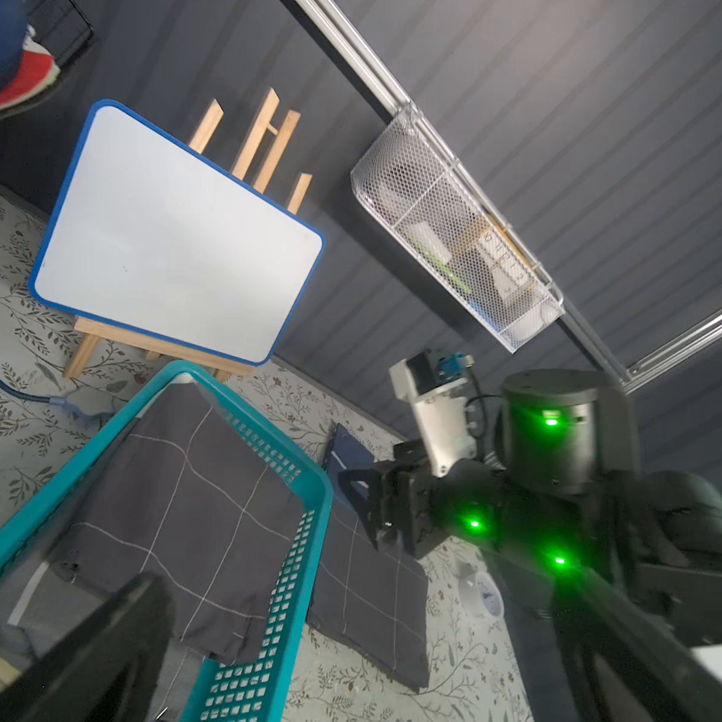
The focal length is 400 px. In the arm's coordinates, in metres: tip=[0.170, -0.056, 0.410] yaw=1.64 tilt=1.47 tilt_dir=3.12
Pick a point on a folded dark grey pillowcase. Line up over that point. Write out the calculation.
Folded dark grey pillowcase: at (188, 500)
Where the gripper would land: below the image
Gap right in the image ≈ 0.037 m
Gap up in the image ≈ 0.208 m
Image right, in the arm's axes = (cos(yaw), sin(yaw)) = (cos(1.64), sin(1.64)) = (-0.069, 0.998)
Image up, in the arm's axes = (-sin(yaw), cos(yaw)) = (-0.998, -0.069)
Move = gap right × image right + gap up × image up = 0.037 × (-0.069, 0.998) + 0.208 × (-0.998, -0.069) = (-0.210, 0.023) m
Goal = tip + move = (0.170, -0.056) + (-0.210, 0.023) = (-0.040, -0.033) m
Length of the move = √((-0.210)² + 0.023²) = 0.211 m
Lined up to begin with (within 0.02 m)? 0.211 ≥ 0.02, so no
